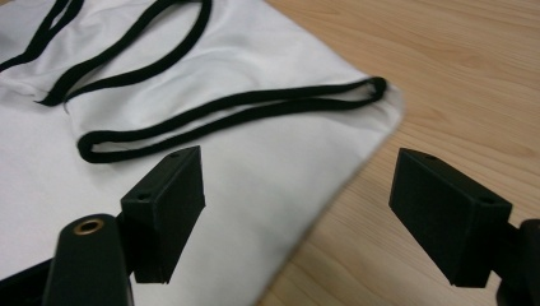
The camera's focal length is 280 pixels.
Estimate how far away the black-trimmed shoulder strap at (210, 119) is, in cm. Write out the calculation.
Real size ~ 18.6 cm
Edges: (79, 149), (385, 81)
Size in the image = sqrt((385 - 79)**2 + (149 - 81)**2) = 313 px
Distance = focal length * real size / size in the image = 280 * 18.6 / 313 = 16.6 cm
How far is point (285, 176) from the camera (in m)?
0.15
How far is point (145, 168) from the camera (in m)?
0.16
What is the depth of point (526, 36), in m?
0.20
